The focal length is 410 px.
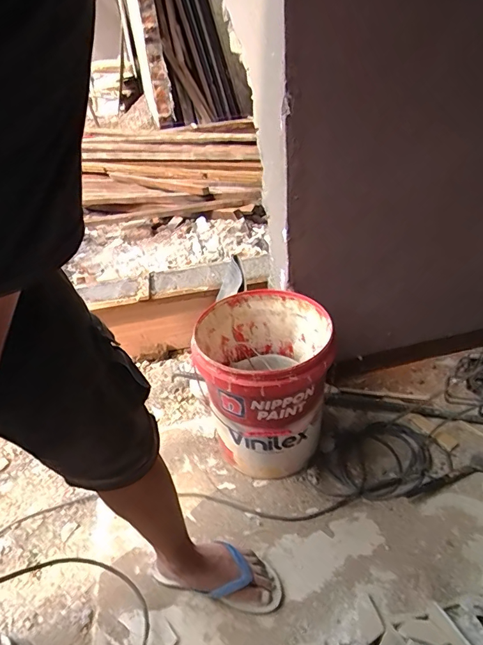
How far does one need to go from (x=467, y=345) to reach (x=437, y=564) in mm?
719

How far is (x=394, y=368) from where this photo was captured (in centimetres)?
132.3

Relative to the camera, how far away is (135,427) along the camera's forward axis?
586 mm

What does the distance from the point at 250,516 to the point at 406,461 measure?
41.6 centimetres

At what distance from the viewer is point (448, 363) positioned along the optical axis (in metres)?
1.336

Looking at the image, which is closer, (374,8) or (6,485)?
(374,8)

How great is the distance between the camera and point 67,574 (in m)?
0.899

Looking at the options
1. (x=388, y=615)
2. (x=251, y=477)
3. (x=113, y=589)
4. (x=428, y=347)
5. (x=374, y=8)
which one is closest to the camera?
(x=374, y=8)

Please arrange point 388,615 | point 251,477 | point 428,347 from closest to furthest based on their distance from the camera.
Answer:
point 388,615, point 251,477, point 428,347

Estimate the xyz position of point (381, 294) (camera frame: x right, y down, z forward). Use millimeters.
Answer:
(420, -83, 1241)

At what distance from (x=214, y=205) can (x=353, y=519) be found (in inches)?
63.37

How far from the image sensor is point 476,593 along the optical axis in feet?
2.598

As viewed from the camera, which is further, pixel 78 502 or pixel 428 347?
pixel 428 347

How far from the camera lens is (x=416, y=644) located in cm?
72.5

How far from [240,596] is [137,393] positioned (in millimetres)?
514

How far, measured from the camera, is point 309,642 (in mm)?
756

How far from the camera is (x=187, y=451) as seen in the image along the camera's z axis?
112.3 cm

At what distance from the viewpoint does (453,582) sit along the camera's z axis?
817 millimetres

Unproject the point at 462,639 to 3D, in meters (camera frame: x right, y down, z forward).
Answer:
(0.386, 0.554, 0.725)

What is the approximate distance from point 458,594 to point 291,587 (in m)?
0.318

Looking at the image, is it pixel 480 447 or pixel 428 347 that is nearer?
pixel 480 447

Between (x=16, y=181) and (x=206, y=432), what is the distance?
103.4cm

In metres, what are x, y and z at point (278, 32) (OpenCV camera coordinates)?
(0.069, -0.547, 0.782)
